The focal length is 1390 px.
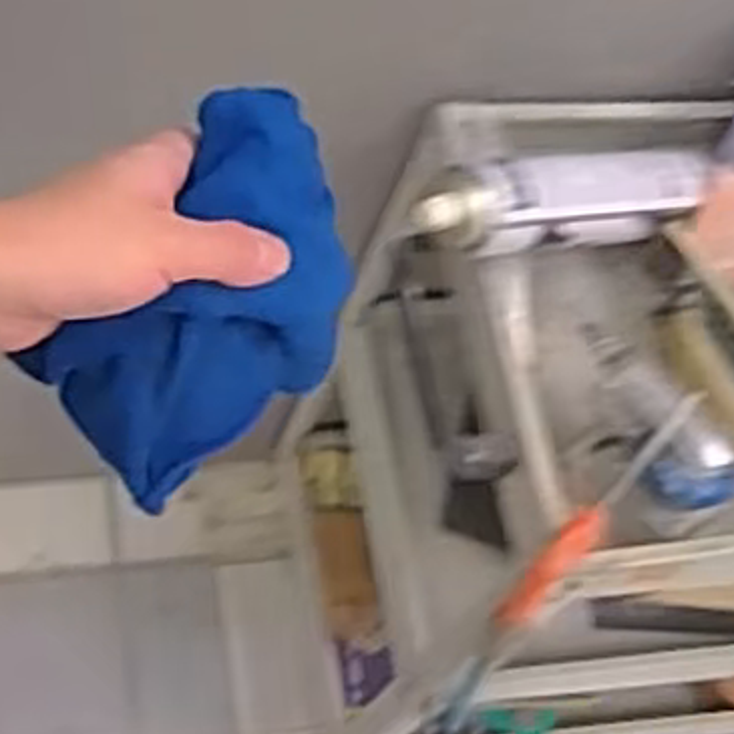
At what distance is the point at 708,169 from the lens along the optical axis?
104.8 centimetres

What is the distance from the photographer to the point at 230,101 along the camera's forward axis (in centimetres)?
55.4

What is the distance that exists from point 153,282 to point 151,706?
3.528 feet

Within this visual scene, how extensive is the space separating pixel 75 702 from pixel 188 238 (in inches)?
42.72

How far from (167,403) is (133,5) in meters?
0.439

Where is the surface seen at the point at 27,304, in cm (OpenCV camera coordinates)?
(-12.4, -2.3, 49.5)

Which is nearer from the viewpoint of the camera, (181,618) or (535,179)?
(535,179)

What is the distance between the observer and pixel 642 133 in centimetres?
109.6

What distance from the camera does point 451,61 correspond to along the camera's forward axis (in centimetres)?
101.4

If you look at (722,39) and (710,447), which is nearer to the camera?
(710,447)

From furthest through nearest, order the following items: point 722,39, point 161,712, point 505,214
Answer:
point 161,712 > point 722,39 > point 505,214

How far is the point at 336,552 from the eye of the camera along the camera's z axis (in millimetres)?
1566

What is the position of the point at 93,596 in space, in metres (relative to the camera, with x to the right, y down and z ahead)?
(-0.308, 0.257, 1.545)

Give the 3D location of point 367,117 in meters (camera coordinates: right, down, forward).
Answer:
(-0.001, -0.186, 1.034)

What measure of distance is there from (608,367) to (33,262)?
1.801ft

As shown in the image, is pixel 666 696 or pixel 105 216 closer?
pixel 105 216

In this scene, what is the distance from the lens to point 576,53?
1.027 meters

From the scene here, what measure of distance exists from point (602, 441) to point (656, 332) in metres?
0.103

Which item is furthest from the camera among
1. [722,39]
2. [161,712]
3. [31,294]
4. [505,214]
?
[161,712]

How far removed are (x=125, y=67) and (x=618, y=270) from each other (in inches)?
15.60

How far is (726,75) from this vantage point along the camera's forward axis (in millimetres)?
1072

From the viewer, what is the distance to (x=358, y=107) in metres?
1.027

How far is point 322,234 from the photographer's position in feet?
1.915
